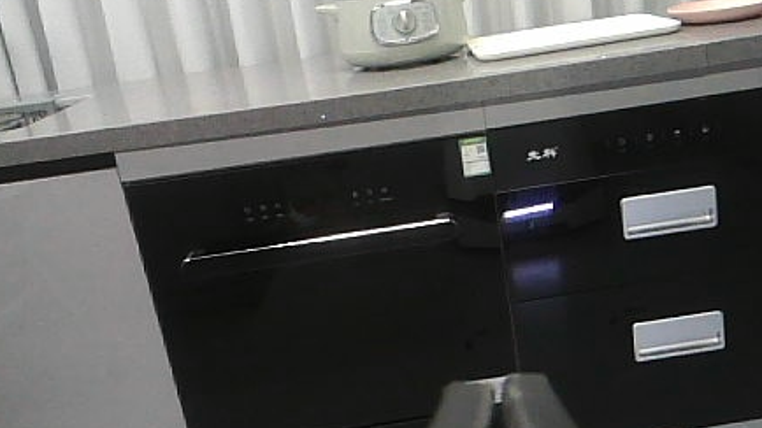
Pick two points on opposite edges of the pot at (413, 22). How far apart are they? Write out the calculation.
Physical span ~ 25.1 cm
Endpoints: (339, 33), (465, 15)
Span in pixels = sqrt((465 - 339)**2 + (33 - 15)**2) = 127 px
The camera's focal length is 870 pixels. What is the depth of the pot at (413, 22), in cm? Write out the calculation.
Distance from the camera = focal length * physical span / span in pixels = 870 * 25.1 / 127 = 171.9 cm
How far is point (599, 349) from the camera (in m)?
1.597
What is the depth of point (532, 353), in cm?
158.5
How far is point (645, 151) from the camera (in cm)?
149.9
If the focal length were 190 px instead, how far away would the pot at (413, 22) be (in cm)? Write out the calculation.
Distance from the camera = focal length * physical span / span in pixels = 190 * 25.1 / 127 = 37.6 cm
